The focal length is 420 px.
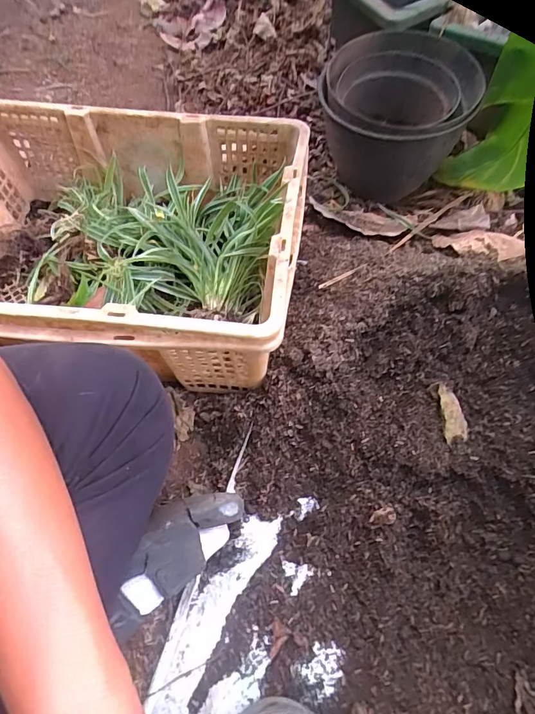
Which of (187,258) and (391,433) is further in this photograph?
(187,258)

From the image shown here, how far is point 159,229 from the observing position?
566mm

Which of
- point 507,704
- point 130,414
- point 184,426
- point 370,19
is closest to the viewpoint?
point 130,414

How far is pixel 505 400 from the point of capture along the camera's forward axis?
47.8cm

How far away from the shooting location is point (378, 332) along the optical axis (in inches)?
20.32

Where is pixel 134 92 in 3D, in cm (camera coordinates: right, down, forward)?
(-28.3, -56.1, 89.8)

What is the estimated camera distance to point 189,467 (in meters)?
0.53

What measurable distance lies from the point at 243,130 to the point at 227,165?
0.06 metres

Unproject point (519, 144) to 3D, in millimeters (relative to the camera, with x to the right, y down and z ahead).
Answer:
(392, -330, 658)

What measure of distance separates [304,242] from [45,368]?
0.46m

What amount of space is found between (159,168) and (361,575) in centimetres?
61.7

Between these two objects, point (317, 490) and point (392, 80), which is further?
point (392, 80)

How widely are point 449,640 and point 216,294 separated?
46.1cm

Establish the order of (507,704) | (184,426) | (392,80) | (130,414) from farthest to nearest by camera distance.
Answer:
(392,80)
(184,426)
(507,704)
(130,414)

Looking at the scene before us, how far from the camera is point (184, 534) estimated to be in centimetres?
40.1

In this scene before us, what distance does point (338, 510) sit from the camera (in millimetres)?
471

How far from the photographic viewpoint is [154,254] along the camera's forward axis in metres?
0.57

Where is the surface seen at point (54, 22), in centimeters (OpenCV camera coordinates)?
(-51.3, -80.6, 102.2)

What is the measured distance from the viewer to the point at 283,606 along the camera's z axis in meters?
0.44

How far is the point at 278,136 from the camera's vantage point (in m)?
0.57

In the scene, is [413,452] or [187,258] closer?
[413,452]

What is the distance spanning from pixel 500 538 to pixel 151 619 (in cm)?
38.0

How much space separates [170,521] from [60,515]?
0.15m
